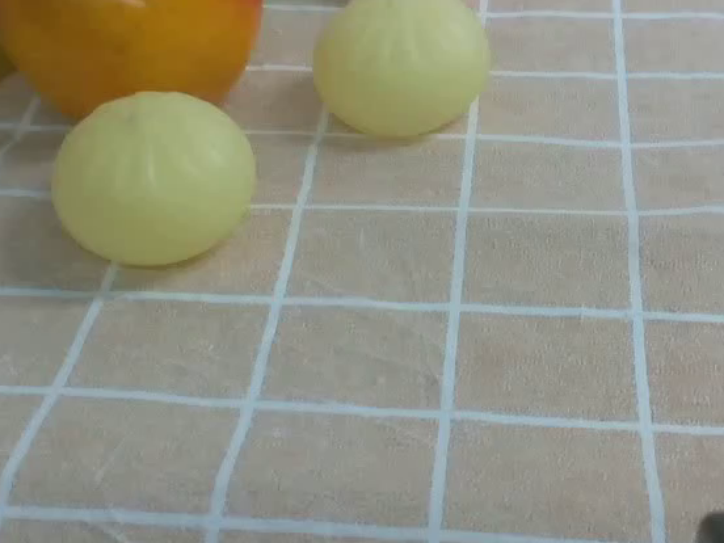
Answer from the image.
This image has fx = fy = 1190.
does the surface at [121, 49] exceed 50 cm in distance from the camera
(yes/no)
no
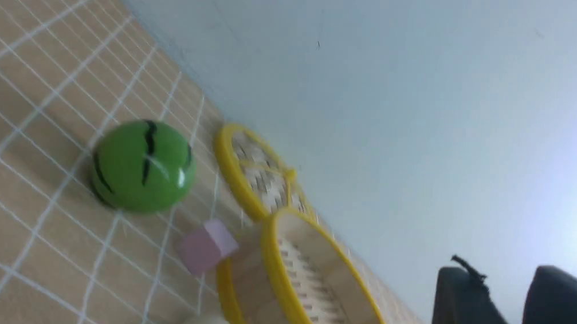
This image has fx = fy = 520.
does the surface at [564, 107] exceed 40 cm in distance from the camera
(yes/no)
yes
